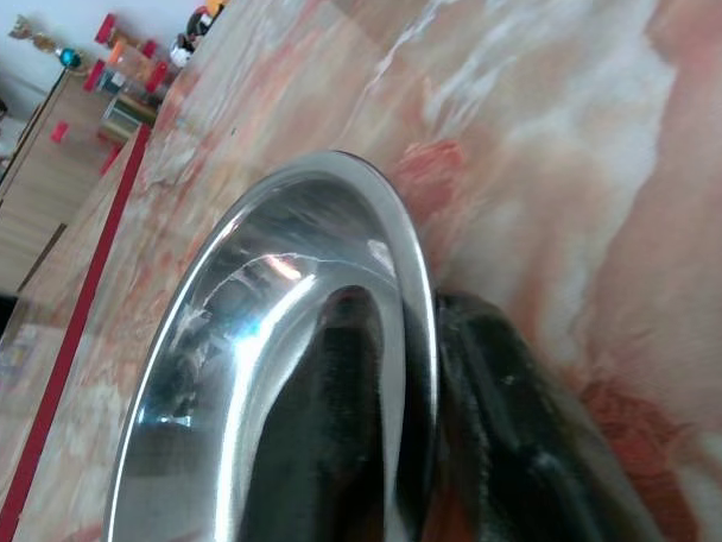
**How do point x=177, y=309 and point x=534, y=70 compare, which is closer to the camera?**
point x=534, y=70

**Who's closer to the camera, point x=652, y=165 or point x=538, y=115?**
point x=652, y=165

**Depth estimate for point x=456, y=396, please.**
about 70 millimetres

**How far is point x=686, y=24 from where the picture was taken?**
about 125 millimetres

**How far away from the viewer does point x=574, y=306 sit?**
about 118 millimetres

